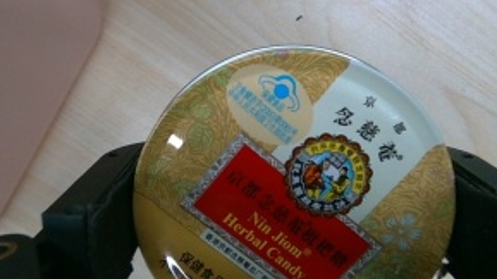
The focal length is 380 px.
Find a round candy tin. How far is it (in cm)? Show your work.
Position in the image: (294, 176)
Opposite edges: (134, 196), (453, 196)
Size in pixels = 453 - 134 = 319 px
Actual size: about 6.0 cm
Depth = focal length * actual size / size in pixels = 380 * 6.0 / 319 = 7.1 cm
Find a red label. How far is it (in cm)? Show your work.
Position in the image: (305, 243)
Opposite edges: (219, 174), (342, 273)
Size in pixels = sqrt((342 - 219)^2 + (273 - 174)^2) = 158 px
Actual size: about 3.0 cm
Depth = focal length * actual size / size in pixels = 380 * 3.0 / 158 = 7.2 cm
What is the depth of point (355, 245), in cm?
7.0
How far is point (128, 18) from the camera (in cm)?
17.6
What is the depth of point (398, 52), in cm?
17.8
